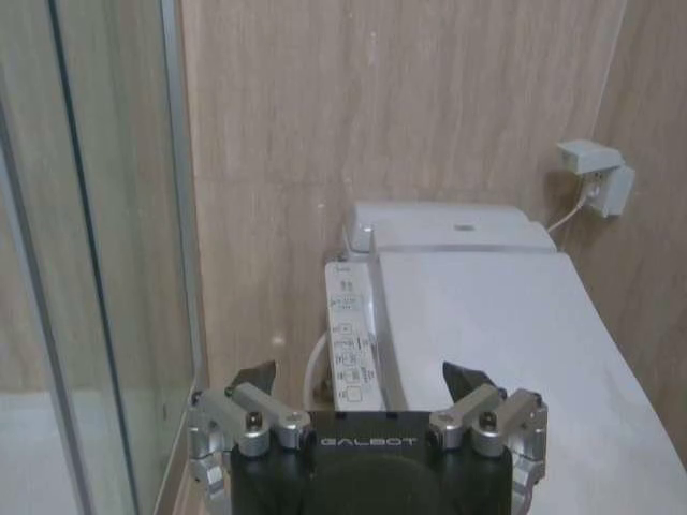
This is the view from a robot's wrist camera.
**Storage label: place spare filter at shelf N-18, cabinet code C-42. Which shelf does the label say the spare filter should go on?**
The spare filter should go on shelf N-18.

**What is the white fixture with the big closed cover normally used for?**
It is a toilet, normally used for relieving oneself in a bathroom.

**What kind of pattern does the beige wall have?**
The wall has faint vertical streaks, like wood grain or veined stone.

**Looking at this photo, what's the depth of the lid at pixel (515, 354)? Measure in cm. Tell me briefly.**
About 54.7 cm.

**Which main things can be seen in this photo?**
A toilet, glass panels, a wall outlet with a plug, beige walls and a gripper.

